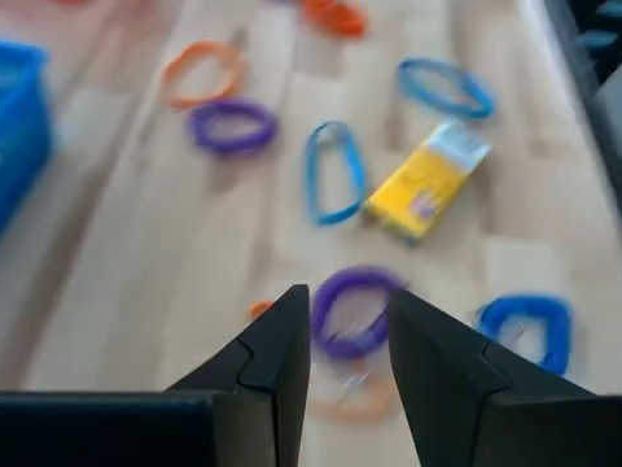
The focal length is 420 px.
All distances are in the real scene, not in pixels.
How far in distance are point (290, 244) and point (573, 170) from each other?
20.2 cm

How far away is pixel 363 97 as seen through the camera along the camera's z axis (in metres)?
0.30

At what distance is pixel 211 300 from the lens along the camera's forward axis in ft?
0.69

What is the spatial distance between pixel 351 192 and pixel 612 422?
222 mm

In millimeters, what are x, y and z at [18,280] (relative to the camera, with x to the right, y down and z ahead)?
(-146, 24, 206)

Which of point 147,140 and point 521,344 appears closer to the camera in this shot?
point 521,344

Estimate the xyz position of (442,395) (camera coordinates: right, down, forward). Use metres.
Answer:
(0.023, 0.028, 0.072)

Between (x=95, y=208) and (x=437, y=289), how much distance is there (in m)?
0.19

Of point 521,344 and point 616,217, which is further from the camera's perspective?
point 616,217

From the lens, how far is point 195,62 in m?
0.30

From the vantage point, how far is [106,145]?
0.838ft

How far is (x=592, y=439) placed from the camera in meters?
0.04

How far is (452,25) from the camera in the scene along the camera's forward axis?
14.20 inches

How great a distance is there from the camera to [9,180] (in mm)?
211

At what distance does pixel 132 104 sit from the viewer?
27.6 centimetres

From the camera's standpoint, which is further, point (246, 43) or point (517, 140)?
point (246, 43)

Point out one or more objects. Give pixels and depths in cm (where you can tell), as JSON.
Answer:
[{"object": "small yellow rectangular box", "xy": [425, 182], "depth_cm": 24.7}, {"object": "thin blue oval band", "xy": [334, 171]}]

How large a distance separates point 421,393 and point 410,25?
348 mm
